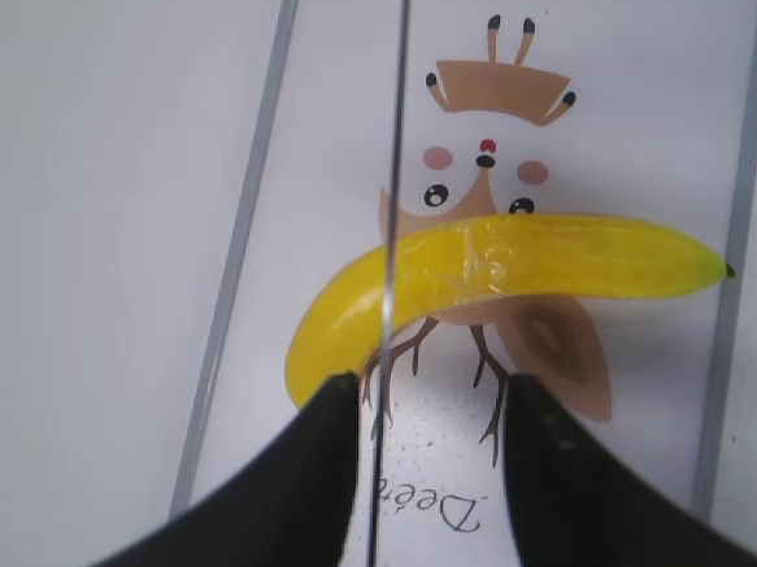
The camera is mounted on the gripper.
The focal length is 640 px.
How long is a straight line from the fingertips to the thin blade near (x=396, y=158)?
Options: 123 mm | 81 mm | 53 mm | 187 mm
187 mm

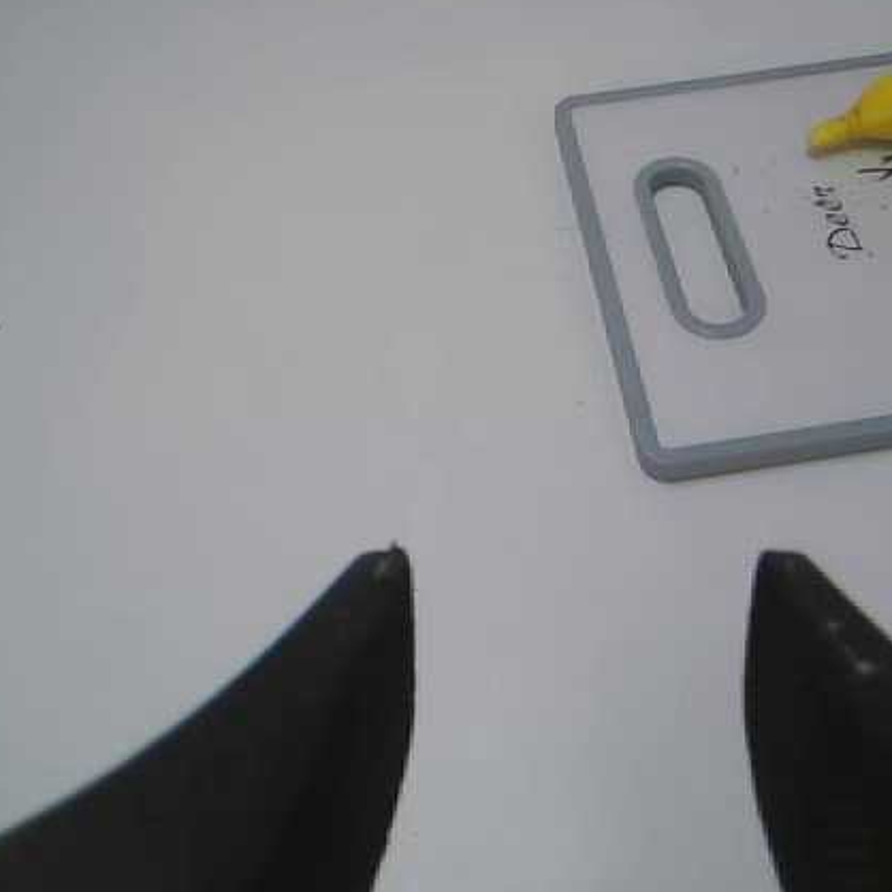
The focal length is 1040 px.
How long is a straight line from the fingertips to the board near (x=609, y=278)?
Options: 632 mm | 343 mm | 1166 mm | 2151 mm
343 mm

